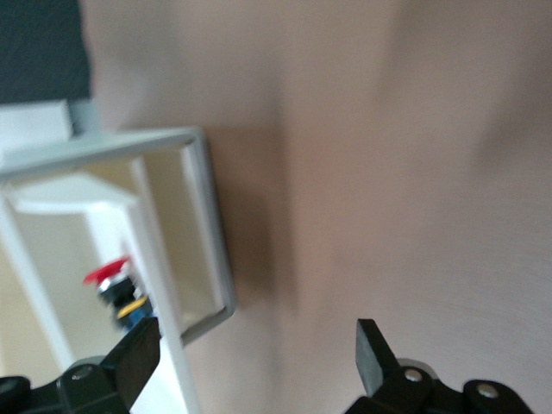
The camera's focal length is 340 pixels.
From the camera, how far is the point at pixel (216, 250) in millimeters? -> 471 mm
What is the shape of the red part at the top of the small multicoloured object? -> Rounded and flattened
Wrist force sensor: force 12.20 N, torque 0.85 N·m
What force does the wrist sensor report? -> The wrist sensor reports a force of 12.20 N.
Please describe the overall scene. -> The view is blurry and is taken from a camera near a gripper, whose black fingers appear along the lower edge. On the left is a pale structure with a grey-edged frame, with a small multicoloured object in front of or within it. The rest of the view is mostly a plain, pinkish-beige surface with soft shadows.
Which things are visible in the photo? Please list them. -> The photo shows two black gripper fingers, a pale framed structure, a red, black, yellow and blue object, a dark panel and a plain pale surface.
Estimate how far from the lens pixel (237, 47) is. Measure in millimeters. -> 330 mm
